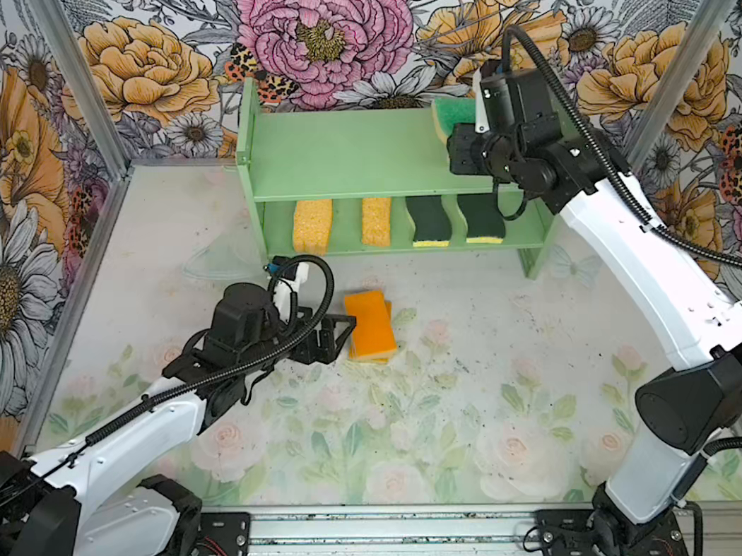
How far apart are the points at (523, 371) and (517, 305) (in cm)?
13.3
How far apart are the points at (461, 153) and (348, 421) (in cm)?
47.2
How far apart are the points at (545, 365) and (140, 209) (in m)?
0.866
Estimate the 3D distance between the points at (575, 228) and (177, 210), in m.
0.863
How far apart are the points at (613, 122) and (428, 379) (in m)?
0.735
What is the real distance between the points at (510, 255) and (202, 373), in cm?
67.4
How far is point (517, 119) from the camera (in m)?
0.575
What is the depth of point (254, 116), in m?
0.933
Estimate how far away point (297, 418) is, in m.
0.867
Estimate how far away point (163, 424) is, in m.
0.545
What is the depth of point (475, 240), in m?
0.932
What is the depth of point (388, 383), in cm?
90.4
